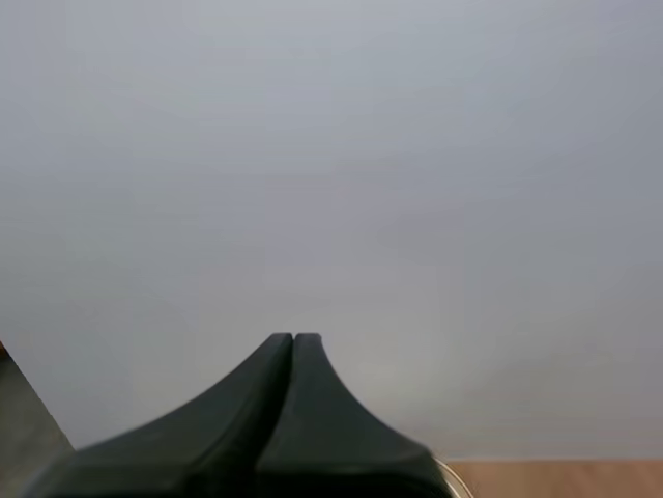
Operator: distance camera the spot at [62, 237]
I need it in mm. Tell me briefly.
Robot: From the viewpoint of this photo, the spot at [62, 237] is 392 mm away.
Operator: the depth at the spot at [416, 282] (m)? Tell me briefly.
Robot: From the lens, the spot at [416, 282] is about 0.372 m away.
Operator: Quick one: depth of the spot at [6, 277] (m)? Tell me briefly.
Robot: Seen from the camera, the spot at [6, 277] lies at a depth of 0.418 m.
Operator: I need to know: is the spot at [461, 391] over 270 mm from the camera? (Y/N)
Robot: Y
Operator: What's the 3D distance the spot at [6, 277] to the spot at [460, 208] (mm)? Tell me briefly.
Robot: As the crow flies, the spot at [6, 277] to the spot at [460, 208] is 463 mm.
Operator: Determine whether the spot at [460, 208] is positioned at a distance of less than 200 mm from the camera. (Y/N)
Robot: N
